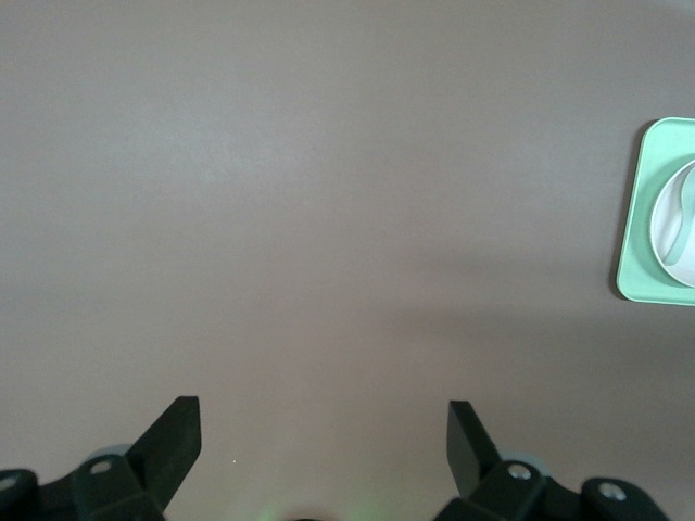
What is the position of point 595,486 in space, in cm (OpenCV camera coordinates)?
(5.9, 5.4, 10.1)

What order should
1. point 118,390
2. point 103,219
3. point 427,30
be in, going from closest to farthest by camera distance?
point 427,30 < point 103,219 < point 118,390

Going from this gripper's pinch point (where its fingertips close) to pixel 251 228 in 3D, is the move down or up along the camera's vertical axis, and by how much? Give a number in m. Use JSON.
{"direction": "up", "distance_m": 0.116}

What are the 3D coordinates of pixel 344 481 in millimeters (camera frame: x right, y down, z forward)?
(-10, 354, 685)

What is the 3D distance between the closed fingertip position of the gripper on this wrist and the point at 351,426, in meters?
0.542

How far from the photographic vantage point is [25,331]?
646 mm

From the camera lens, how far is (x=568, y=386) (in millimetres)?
659

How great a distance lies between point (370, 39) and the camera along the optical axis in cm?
57.9

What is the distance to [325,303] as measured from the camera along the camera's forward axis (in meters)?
0.638

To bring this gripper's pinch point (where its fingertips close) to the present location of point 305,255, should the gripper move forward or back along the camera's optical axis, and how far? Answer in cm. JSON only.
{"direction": "forward", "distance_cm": 46.2}

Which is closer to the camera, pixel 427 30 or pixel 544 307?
pixel 427 30

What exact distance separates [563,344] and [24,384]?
847 millimetres

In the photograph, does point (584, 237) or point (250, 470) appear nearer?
point (584, 237)

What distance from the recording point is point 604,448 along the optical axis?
675mm

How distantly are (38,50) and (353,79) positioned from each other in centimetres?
43.9

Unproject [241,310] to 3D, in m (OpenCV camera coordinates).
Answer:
(-0.166, 0.070, 0.640)

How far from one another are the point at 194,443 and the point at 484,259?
54.6 cm

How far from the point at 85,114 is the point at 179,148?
141mm

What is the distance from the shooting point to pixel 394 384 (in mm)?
658

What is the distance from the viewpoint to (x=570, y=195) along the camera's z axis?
24.09 inches

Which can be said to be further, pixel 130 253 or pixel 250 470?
pixel 250 470

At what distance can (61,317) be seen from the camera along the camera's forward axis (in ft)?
2.107

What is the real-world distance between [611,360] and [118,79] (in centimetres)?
84.4

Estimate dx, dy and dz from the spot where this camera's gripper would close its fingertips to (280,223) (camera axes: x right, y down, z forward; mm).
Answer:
(-93, -124, 455)

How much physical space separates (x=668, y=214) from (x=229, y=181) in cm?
63.2

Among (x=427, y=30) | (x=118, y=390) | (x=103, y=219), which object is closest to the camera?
(x=427, y=30)

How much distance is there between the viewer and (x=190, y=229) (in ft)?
2.036
